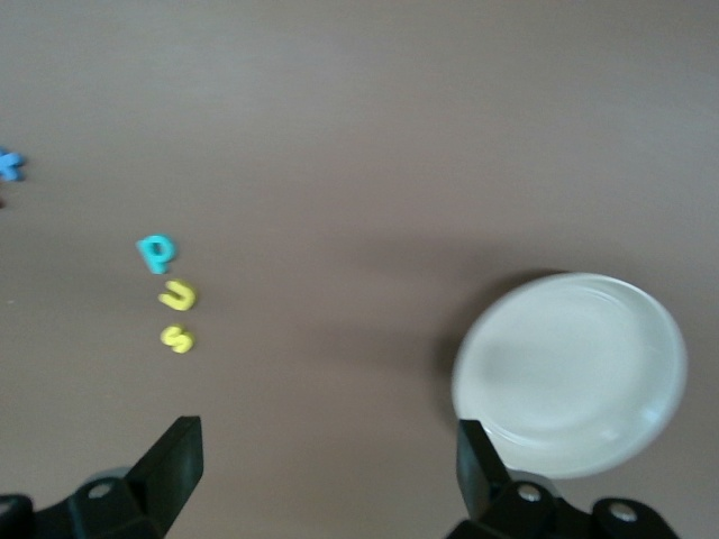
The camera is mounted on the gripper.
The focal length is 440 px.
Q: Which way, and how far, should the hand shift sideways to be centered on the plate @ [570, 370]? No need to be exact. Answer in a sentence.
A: The sideways correction needed to align the end effector with the plate @ [570, 370] is 0.20 m right.
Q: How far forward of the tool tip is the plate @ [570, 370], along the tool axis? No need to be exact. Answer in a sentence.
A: Measured along the approach axis, the fingertips are short of the plate @ [570, 370] by 0.22 m.
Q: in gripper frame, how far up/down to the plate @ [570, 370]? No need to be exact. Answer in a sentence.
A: For the arm to point straight at the plate @ [570, 370], its up/down shift in the gripper's own frame is 0.06 m down.
